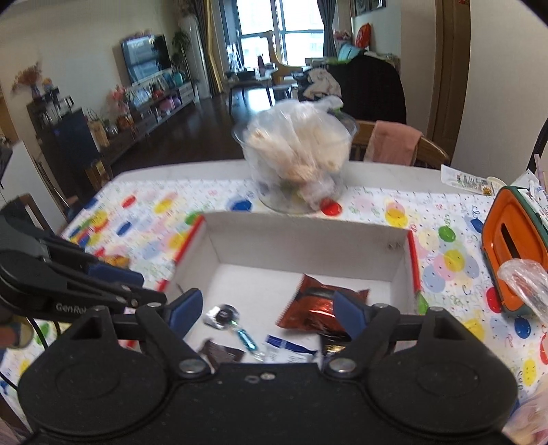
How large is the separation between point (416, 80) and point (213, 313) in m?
2.122

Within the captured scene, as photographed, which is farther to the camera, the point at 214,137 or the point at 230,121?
the point at 230,121

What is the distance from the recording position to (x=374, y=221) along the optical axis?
440mm

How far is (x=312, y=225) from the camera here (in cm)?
31.7

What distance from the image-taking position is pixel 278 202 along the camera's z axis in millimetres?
500

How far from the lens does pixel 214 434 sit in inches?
1.41

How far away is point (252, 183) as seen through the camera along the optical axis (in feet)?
1.891

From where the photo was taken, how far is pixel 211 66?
156.10 inches

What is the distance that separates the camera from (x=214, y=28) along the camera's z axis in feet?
11.516

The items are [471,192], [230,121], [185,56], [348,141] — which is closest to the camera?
[348,141]

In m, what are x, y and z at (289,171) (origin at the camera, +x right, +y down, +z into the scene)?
(0.034, -0.106, 0.430)

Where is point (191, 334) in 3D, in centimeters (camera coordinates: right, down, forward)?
(-10.8, 14.1, 32.8)

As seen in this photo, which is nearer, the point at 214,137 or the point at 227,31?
the point at 214,137

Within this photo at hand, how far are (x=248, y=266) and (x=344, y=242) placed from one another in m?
0.160

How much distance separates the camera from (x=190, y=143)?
267.2 centimetres

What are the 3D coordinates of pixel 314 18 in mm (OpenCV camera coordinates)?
(811, -3842, 3292)

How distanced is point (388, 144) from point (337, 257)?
0.551 meters

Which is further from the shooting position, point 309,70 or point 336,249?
point 309,70

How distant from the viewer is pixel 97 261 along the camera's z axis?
0.181 metres

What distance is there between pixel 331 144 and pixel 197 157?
2.230 m

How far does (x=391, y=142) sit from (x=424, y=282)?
52.3cm

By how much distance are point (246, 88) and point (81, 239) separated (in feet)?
11.969

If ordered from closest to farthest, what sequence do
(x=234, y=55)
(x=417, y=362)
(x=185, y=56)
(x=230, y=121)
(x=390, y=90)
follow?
(x=417, y=362)
(x=390, y=90)
(x=230, y=121)
(x=185, y=56)
(x=234, y=55)
